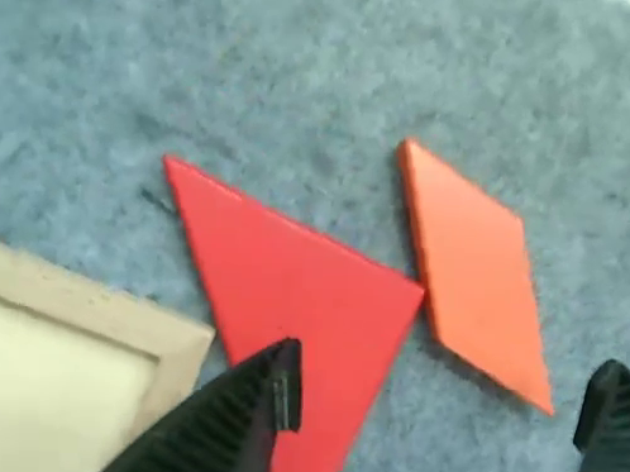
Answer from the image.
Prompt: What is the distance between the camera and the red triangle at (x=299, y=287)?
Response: Roughly 13.7 cm from the viewpoint.

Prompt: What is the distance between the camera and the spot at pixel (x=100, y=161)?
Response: Roughly 13.8 cm from the viewpoint.

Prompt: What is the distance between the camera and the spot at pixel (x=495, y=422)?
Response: Roughly 14.5 cm from the viewpoint.

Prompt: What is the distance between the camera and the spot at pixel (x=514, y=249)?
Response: Roughly 13.7 cm from the viewpoint.

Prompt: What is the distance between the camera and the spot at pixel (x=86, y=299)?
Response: Roughly 13.3 cm from the viewpoint.

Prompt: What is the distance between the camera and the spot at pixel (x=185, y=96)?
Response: Roughly 14.0 cm from the viewpoint.

